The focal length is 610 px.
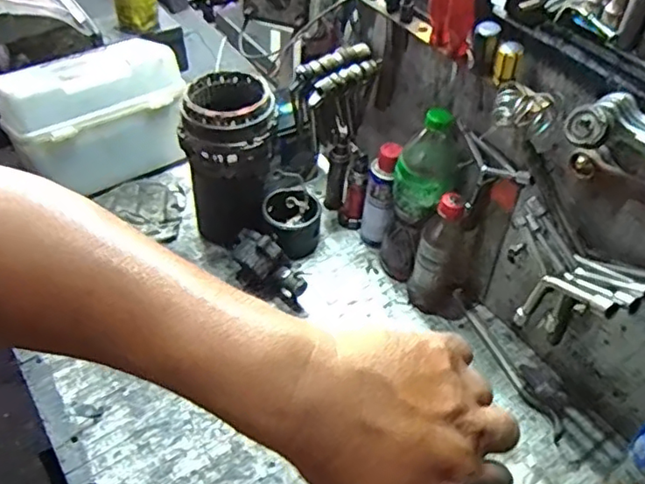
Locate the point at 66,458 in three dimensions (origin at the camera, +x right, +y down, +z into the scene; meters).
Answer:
(-0.294, 0.248, 0.682)

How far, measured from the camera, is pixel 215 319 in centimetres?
29.5

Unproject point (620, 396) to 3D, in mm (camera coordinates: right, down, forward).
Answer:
(355, 185, 731)

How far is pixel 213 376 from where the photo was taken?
285mm

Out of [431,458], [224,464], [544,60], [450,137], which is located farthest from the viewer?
[450,137]

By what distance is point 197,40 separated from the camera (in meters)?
1.345

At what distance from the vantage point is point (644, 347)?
668mm

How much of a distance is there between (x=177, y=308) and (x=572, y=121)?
0.416 m

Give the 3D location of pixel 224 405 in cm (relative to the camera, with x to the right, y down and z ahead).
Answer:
(-4.7, 7.9, 29.0)

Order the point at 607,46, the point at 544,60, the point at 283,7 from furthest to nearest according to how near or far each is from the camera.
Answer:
the point at 283,7
the point at 544,60
the point at 607,46

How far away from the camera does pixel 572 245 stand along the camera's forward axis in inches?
25.34

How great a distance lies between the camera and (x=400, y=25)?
740 millimetres

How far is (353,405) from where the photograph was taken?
29.1 cm

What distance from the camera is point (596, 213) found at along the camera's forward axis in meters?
0.642

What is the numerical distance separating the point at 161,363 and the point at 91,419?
1.612ft

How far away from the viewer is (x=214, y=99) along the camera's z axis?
2.761ft

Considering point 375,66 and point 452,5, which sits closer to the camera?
point 452,5

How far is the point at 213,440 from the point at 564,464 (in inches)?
16.33

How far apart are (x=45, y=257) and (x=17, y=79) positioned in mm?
746

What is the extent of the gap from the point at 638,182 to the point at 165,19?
86.7cm

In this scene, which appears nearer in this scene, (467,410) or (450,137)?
(467,410)

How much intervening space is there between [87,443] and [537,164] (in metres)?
0.600

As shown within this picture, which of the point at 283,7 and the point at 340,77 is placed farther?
the point at 283,7
